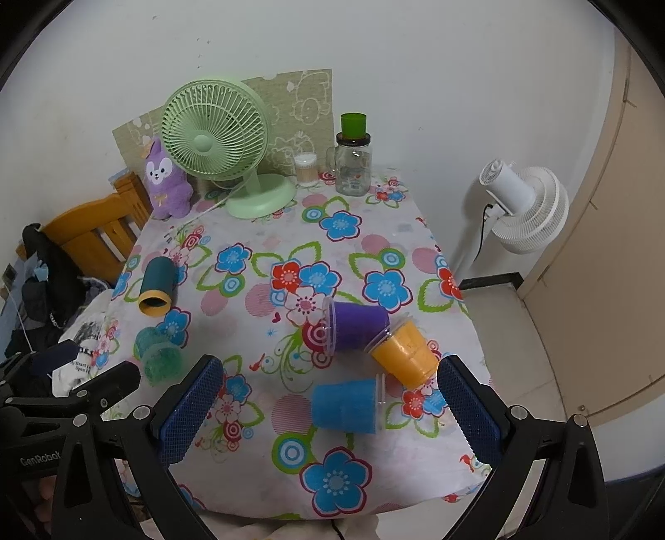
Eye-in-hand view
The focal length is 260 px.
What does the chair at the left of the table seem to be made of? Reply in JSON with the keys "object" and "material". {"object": "chair", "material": "wood"}
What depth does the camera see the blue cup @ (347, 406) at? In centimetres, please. 24.7 centimeters
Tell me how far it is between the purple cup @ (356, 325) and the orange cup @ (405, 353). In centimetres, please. 6.8 centimeters
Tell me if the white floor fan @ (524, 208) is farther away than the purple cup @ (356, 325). yes
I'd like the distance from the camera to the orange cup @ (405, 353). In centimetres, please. 28.1 centimeters
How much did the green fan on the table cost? The photo doesn't show a price, so I can't tell what the fan cost.
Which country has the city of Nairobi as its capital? Kenya
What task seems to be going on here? A gripper seems to be about to pick up or arrange the cups lying on the table.
